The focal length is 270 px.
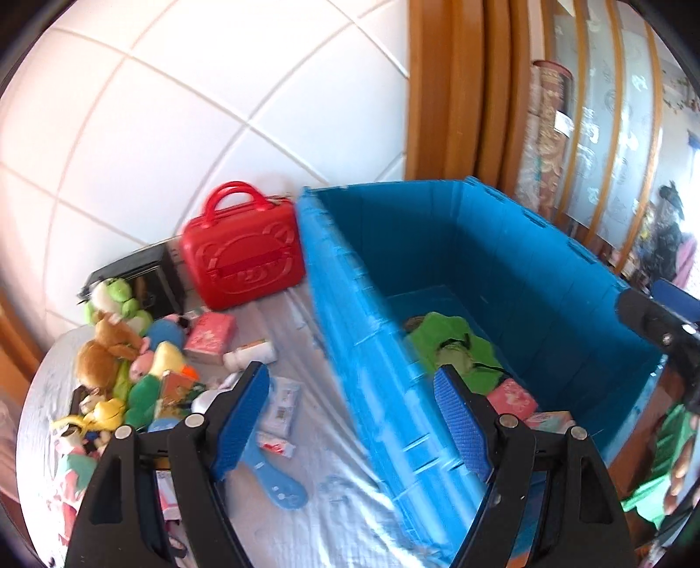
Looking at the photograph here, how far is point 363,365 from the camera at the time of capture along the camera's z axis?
21.0 centimetres

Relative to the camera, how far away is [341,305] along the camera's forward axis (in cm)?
26.4

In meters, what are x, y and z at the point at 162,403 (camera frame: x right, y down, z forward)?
(-0.294, 0.173, 0.329)

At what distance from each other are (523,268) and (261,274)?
1.866 ft

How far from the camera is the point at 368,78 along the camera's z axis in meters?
0.552

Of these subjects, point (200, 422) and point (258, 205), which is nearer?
point (200, 422)

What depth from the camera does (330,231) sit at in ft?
1.032

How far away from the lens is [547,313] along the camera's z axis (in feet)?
1.273

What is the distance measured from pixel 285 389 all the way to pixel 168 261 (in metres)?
0.451

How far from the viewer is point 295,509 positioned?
306 mm

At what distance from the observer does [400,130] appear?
68.5 centimetres

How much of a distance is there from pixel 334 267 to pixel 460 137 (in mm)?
625

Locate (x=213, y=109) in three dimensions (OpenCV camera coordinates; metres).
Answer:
(-0.319, -0.442, 0.464)

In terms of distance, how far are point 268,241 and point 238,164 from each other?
23.2cm

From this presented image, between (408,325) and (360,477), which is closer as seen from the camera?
(360,477)

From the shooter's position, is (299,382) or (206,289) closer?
(299,382)

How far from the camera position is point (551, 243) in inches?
14.27

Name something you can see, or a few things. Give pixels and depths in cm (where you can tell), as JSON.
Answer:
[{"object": "blue crate", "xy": [350, 315], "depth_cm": 23.9}, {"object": "red carry case", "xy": [243, 254], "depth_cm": 56.3}, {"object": "white bottle", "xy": [250, 354]}, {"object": "pink box", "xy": [210, 334], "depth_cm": 51.5}, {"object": "black box", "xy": [145, 275], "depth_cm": 51.0}]
